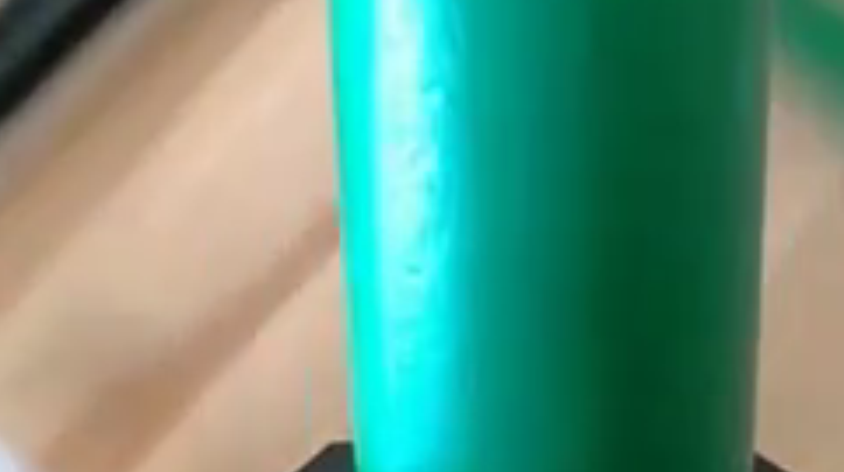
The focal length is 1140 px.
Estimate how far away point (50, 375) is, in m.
0.29
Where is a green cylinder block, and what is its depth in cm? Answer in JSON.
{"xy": [551, 267], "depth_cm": 7.3}
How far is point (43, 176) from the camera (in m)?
0.31
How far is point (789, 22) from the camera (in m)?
0.30
